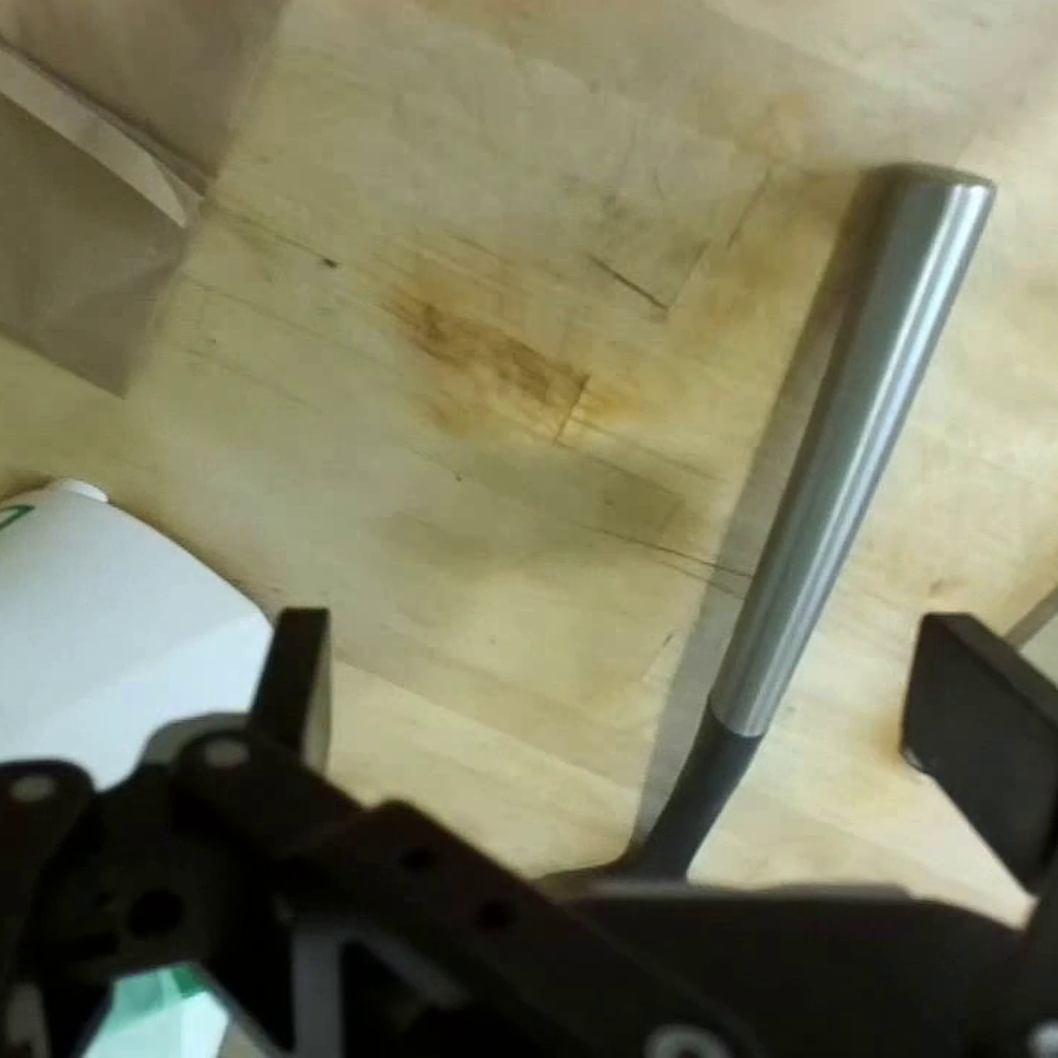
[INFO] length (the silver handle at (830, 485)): 6.3 in
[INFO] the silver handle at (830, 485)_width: 0.8 in
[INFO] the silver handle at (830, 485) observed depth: 10.6 in
